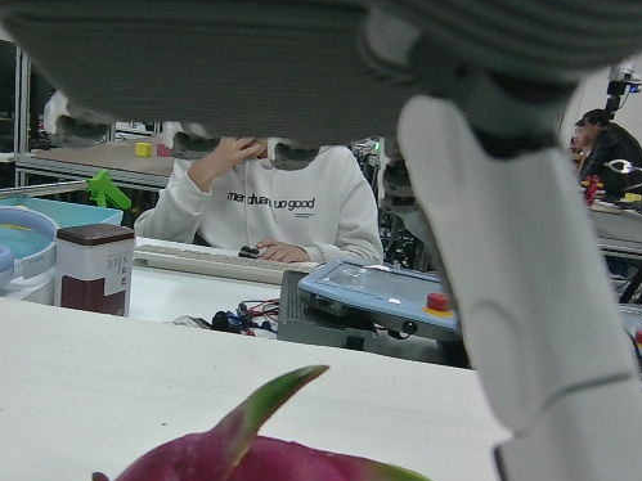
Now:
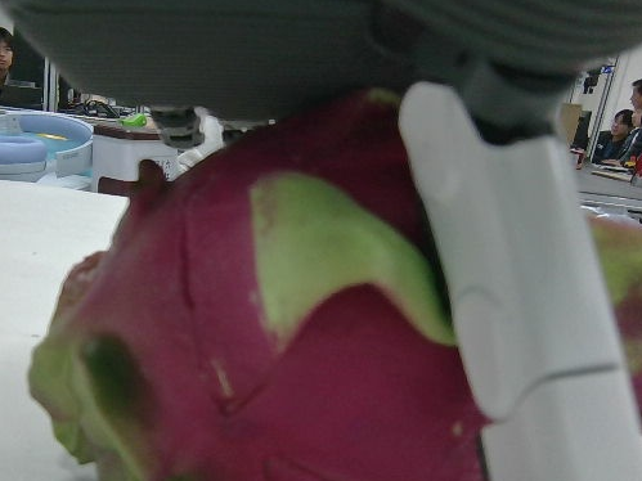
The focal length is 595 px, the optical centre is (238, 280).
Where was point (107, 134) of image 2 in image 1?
[69, 239]
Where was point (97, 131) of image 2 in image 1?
[60, 235]
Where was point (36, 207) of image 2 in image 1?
[4, 337]
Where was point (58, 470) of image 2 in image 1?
out of view
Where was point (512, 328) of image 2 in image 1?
out of view
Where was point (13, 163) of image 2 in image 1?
out of view
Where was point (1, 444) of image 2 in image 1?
out of view
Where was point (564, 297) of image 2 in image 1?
out of view
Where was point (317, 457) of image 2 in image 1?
out of view
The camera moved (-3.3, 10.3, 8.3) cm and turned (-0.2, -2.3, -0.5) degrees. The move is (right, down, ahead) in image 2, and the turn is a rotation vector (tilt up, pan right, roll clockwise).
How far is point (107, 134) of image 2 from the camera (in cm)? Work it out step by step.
In image 1: (69, 239)
Lens distortion: small
With the camera's turn undone = (69, 239) rotated by (0.2, 2.3, 0.5) degrees = (95, 236)
Disparity in y = 236 − 134 = 102 px
Pixels from centre = 236 − 280 = -44 px
Depth = (focal length × move down − pixels from centre × move ahead) / disparity = (595 × 10.3 − (-44) × 8.3) / 102 = (6128.5 − (-365.2)) / 102 = 6493.7 / 102 = 63.7 cm
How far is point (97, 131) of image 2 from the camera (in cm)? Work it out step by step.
In image 1: (60, 235)
Lens distortion: small
With the camera's turn undone = (60, 235) rotated by (0.2, 2.3, 0.5) degrees = (86, 232)
Disparity in y = 232 − 131 = 101 px
Pixels from centre = 232 − 280 = -48 px
Depth = (focal length × move down − pixels from centre × move ahead) / disparity = (595 × 10.3 − (-48) × 8.3) / 101 = (6128.5 − (-398.4)) / 101 = 6526.9 / 101 = 64.6 cm
